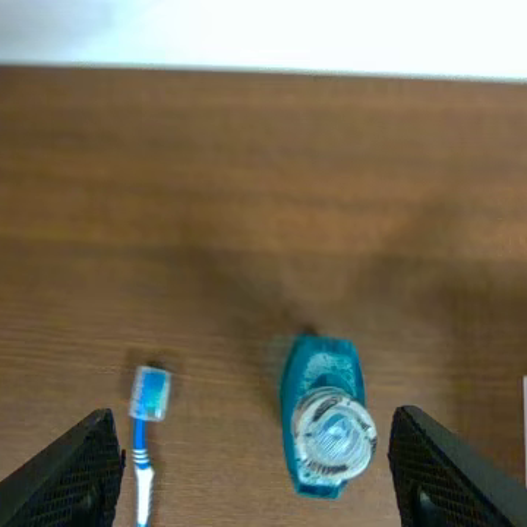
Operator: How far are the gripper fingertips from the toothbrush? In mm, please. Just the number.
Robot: 269
